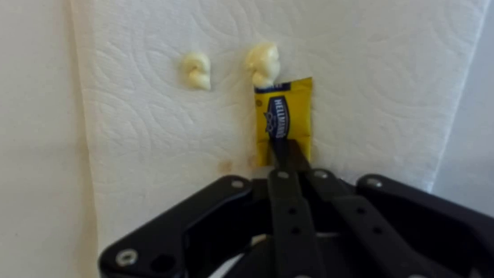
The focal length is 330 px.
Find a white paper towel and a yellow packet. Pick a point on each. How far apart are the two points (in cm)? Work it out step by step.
White paper towel: at (369, 19), depth: about 14.2 cm
Yellow packet: at (284, 99), depth: about 16.1 cm
Gap in the image plane: about 4.8 cm
Depth gap = 16.1 - 14.2 = 1.9 cm
Straight-line distance = sqrt(gap in the image plane^2 + depth gap^2) = sqrt(4.8^2 + 1.9^2) = 5.2 cm
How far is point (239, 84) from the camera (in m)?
0.163
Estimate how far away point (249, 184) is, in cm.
12.0
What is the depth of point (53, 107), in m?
0.174
